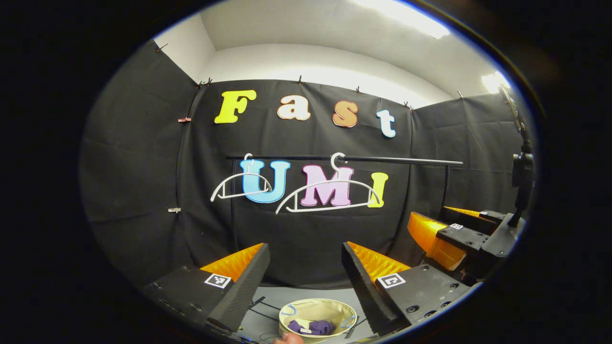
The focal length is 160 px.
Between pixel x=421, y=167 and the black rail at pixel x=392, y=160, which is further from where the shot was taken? pixel x=421, y=167
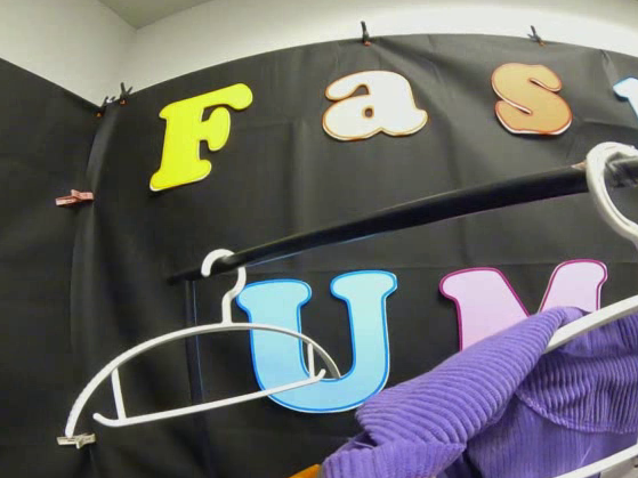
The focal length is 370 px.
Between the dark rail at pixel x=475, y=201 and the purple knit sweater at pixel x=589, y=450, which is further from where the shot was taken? dark rail
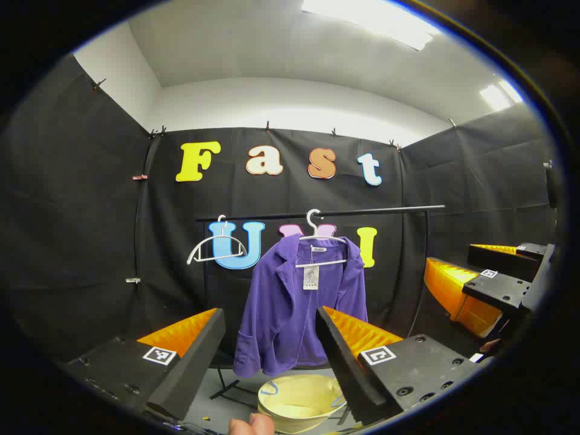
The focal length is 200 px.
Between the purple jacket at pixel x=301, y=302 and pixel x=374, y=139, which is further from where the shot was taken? pixel x=374, y=139
